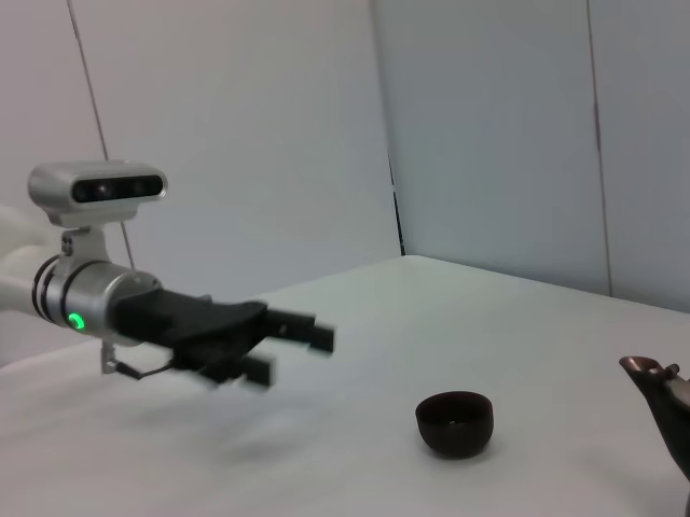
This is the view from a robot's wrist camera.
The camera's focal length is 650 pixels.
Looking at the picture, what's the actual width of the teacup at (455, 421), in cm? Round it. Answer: 5
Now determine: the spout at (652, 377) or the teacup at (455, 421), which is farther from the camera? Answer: teacup
